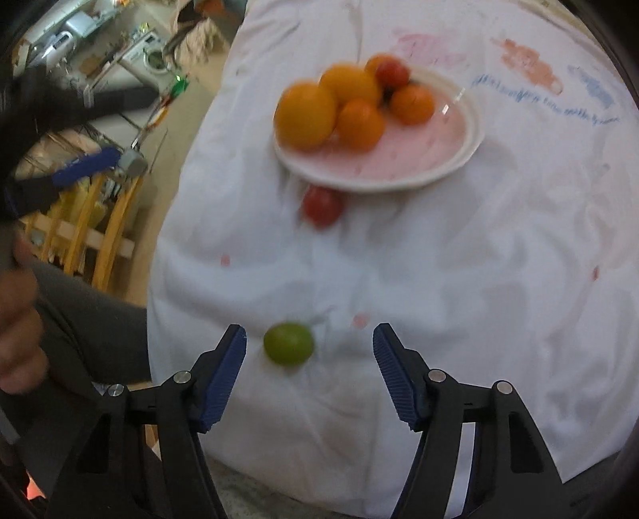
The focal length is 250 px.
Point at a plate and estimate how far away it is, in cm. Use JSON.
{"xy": [411, 157], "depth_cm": 18.6}
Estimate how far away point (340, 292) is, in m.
0.168
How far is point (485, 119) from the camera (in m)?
0.156
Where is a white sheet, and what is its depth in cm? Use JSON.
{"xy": [502, 269], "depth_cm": 12.9}
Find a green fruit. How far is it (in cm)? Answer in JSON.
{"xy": [289, 345], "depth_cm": 14.5}
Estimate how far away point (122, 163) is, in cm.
133.8
